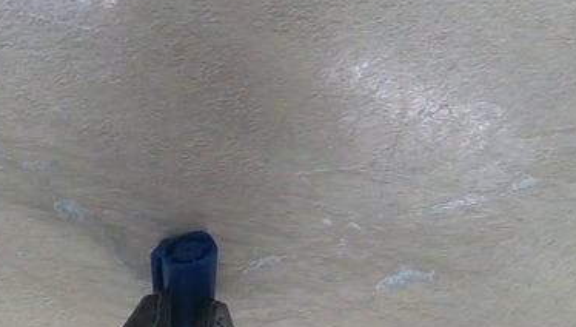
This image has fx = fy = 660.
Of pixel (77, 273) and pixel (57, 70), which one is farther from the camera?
pixel (77, 273)

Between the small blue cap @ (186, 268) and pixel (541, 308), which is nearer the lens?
the small blue cap @ (186, 268)

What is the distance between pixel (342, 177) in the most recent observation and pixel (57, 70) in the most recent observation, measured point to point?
2.4 in

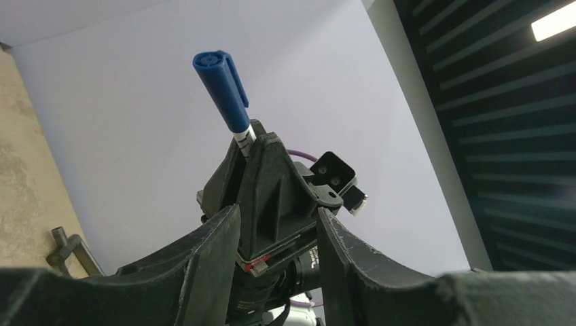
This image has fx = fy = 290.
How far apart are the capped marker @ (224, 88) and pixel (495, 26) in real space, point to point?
84.6 in

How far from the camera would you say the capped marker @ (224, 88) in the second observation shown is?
4.5 in

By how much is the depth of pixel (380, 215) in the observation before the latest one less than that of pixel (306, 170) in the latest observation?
4.4 in

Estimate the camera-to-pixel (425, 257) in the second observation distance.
31.9 in

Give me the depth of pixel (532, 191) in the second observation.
74.1 in

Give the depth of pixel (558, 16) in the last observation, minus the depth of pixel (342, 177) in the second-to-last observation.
48.7 in

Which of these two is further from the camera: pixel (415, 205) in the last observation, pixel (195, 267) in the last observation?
pixel (415, 205) in the last observation

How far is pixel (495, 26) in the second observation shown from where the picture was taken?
66.7 in

